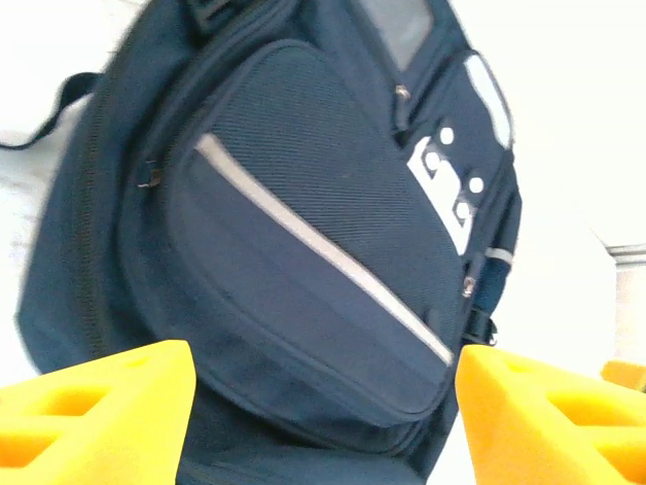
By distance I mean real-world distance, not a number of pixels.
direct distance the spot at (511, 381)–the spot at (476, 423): 1.8 centimeters.
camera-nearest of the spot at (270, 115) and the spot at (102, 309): The spot at (102, 309).
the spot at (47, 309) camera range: 15.5 centimeters.
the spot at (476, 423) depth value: 8.4 centimeters.
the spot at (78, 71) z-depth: 22.4 centimeters.
